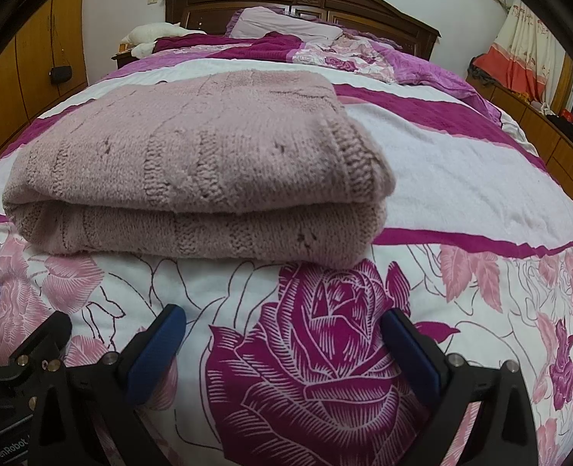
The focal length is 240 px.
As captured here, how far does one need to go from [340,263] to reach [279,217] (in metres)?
0.035

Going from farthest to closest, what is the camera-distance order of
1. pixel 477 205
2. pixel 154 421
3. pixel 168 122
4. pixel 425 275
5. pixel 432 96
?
pixel 432 96, pixel 477 205, pixel 425 275, pixel 168 122, pixel 154 421

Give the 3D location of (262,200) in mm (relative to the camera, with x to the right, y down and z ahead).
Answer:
(-8, -11, 79)

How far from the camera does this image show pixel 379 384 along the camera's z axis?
0.078m

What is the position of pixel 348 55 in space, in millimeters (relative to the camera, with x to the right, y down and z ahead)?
(197, -558, 564)

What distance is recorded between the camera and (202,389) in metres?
0.072

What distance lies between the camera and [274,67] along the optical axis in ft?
1.339

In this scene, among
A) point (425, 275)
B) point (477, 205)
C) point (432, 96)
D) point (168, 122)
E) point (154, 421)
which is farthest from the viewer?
point (432, 96)

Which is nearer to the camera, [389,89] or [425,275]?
[425,275]

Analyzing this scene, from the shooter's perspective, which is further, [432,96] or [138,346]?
[432,96]

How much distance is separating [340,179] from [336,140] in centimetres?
1.3

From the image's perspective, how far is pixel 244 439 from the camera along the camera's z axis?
0.200 feet

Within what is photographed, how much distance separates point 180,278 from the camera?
0.100 meters

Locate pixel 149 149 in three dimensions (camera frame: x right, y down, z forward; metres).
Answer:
(-0.053, -0.033, 0.076)

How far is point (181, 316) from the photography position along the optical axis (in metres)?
0.088

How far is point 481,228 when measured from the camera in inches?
5.54

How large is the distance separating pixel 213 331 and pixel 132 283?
0.047 metres

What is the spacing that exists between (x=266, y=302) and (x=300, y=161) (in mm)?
59

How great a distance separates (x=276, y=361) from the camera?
0.271 feet

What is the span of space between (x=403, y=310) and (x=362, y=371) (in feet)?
0.121

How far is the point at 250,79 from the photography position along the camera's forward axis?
0.617 feet

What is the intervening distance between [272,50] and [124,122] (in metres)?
0.616
